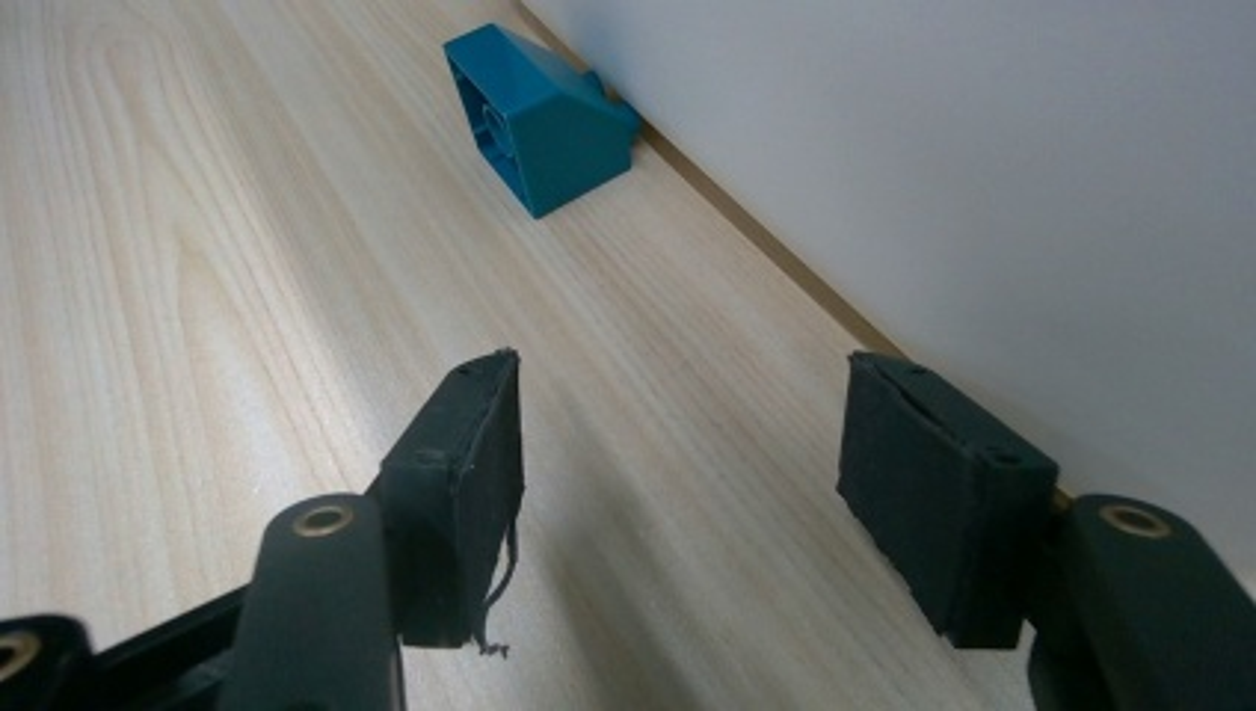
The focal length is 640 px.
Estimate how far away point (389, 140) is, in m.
0.177
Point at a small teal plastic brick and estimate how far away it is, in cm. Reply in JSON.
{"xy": [552, 131], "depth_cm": 14.3}
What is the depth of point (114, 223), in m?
0.168
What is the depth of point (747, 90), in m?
0.117
